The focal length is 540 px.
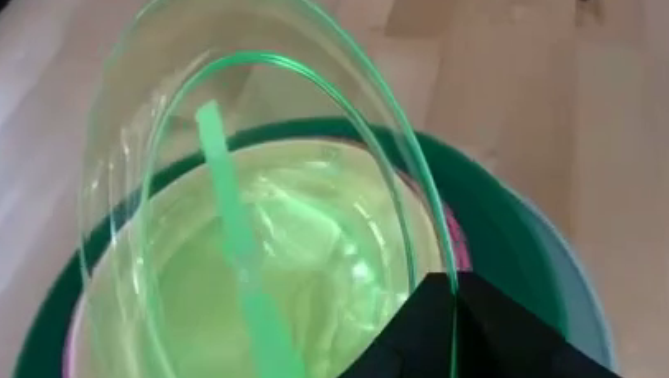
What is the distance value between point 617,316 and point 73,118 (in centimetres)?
40.4

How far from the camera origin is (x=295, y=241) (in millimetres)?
165

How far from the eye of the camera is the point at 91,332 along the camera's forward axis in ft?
0.88

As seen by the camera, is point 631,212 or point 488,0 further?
point 488,0

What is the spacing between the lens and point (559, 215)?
0.947ft

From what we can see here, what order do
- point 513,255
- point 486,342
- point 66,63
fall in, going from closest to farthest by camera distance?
1. point 486,342
2. point 513,255
3. point 66,63

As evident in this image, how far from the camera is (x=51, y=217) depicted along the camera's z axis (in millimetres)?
379

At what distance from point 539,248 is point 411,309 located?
17.2 cm

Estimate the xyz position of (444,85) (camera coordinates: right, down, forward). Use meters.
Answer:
(0.077, -0.072, 0.366)

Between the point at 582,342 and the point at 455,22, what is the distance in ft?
0.86

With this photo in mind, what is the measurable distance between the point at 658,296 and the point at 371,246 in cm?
18.2

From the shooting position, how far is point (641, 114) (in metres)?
0.31

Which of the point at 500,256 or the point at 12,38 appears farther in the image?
the point at 12,38

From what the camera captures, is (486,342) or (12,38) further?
(12,38)

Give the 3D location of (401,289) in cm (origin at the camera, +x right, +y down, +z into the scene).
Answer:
(1.9, 2.8, 15.0)

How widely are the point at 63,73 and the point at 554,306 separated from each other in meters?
0.43

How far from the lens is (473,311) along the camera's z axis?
0.272 ft

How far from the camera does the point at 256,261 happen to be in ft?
0.56

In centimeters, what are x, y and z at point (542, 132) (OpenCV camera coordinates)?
(13.1, -3.5, 32.3)

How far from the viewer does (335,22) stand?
1.416ft

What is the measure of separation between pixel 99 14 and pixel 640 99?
1.514 ft

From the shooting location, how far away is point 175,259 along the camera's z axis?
0.18 m

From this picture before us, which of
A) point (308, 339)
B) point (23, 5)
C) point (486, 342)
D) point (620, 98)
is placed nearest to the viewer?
point (486, 342)
